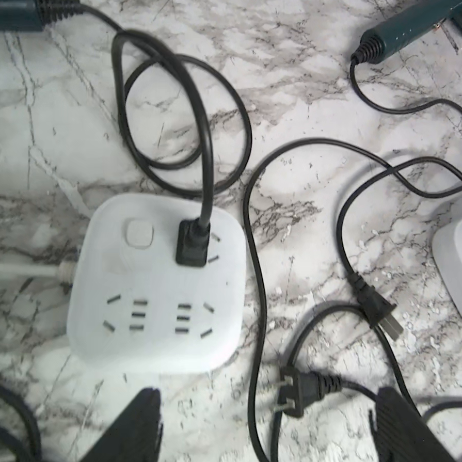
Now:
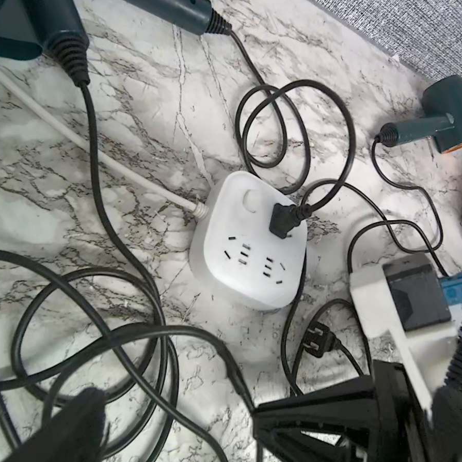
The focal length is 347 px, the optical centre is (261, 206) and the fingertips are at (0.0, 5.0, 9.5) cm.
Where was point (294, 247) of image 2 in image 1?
[225, 271]
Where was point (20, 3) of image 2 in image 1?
out of view
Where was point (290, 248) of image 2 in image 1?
[219, 275]
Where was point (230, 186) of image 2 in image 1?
[100, 224]
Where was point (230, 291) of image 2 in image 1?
[138, 368]
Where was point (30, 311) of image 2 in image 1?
out of view
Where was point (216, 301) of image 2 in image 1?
[131, 381]
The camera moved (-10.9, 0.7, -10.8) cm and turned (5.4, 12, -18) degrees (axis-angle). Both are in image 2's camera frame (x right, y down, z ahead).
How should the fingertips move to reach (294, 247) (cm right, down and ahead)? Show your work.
In image 1: (225, 271)
Lens distortion: small
Corrected for the turn = (225, 271) rotated by (-5.4, -12, 18) degrees = (123, 282)
Disparity in x = 123 - 294 = -171 px
Pixels from centre = 123 - 261 = -138 px
Depth = (focal length * move right - pixels from centre * move ahead) / disparity = (347 * (-10.9) - (-138) * (-10.8)) / (-171) = (-3782.3 - 1490.4) / (-171) = -5272.7 / (-171) = 30.8 cm
Right of the camera: about 2.9 cm
Down from the camera: about 3.3 cm
Offset = (right, down, depth) - fingertips = (2.9, 3.3, 30.8) - (0.0, 5.0, 9.5) = (2.9, -1.7, 21.3) cm
Between the fingers? no
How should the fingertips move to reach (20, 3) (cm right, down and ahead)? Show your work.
In image 1: out of view, so can't triangulate
Depth: about 22.1 cm
Right of the camera: about -15.4 cm
Down from the camera: about -12.2 cm
Offset = (right, down, depth) - fingertips = (-15.4, -12.2, 22.1) - (0.0, 5.0, 9.5) = (-15.4, -17.2, 12.6) cm
Between the fingers? no
